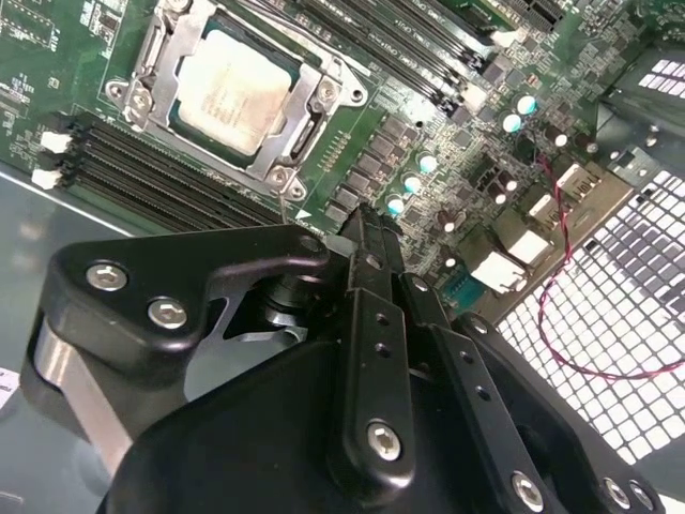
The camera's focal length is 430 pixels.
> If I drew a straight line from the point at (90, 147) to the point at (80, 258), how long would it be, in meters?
0.158
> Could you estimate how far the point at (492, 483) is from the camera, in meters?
0.063
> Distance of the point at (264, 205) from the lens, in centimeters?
22.1
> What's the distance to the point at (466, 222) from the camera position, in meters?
0.225
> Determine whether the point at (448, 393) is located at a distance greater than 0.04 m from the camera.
Yep
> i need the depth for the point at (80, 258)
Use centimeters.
7.0
